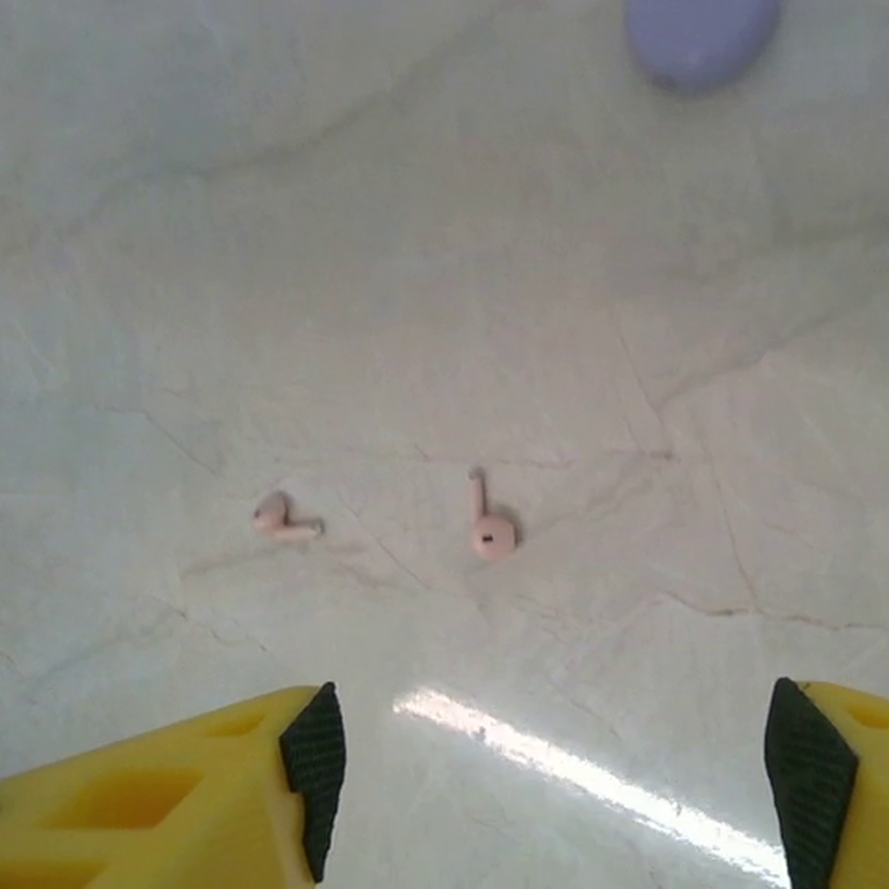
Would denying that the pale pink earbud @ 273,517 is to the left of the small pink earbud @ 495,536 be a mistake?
Yes
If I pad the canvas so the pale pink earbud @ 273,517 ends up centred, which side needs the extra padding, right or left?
Left
